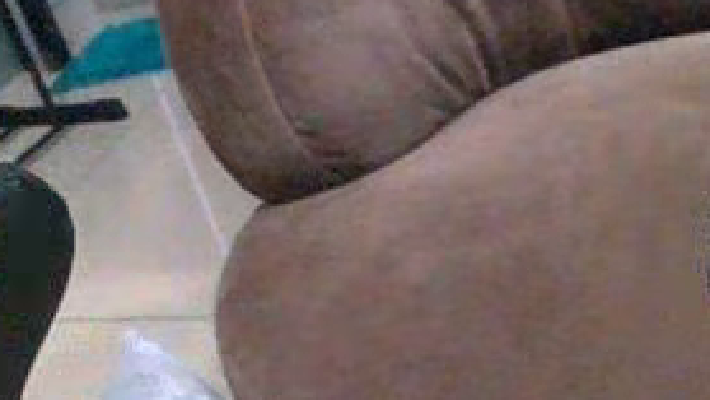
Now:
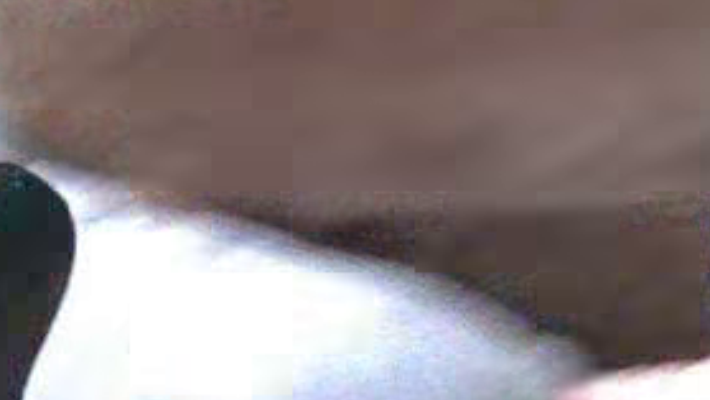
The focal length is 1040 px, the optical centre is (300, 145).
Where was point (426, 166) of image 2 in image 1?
out of view
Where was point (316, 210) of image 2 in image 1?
out of view
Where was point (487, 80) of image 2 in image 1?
out of view
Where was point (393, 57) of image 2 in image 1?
out of view
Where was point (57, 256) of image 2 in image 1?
on the gripper
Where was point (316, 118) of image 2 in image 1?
out of view
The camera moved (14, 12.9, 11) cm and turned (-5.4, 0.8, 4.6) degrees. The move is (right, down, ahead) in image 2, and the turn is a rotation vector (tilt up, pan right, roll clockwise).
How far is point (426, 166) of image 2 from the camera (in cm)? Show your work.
Match in image 1: out of view, so can't triangulate
Depth by eye ≈ 34.9 cm
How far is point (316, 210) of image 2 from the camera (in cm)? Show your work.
Match in image 1: out of view, so can't triangulate
Depth by eye ≈ 37.3 cm
